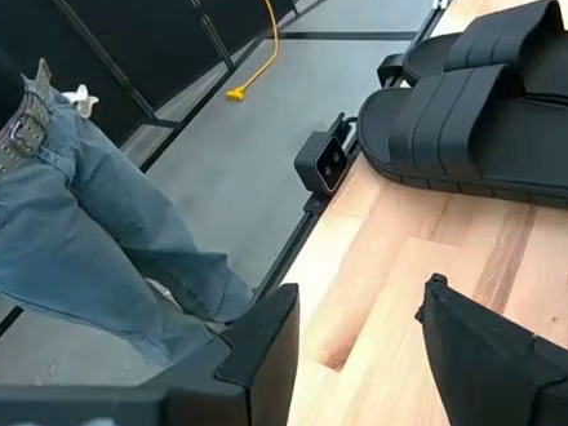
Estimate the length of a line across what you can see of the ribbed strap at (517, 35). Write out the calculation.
Actual size ≈ 11.4 cm
Opposite edges: (448, 54), (562, 23)
Apparent size = √((562 - 448)² + (54 - 23)²) = 118 px
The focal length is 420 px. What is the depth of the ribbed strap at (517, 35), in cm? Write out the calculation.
Distance from the camera = focal length · actual size / apparent size = 420 · 11.4 / 118 = 40.6 cm
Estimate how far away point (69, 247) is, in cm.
79.2
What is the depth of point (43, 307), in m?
0.85
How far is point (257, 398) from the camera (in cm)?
6.4
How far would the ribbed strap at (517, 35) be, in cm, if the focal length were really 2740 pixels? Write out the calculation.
Distance from the camera = focal length · actual size / apparent size = 2740 · 11.4 / 118 = 264.7 cm
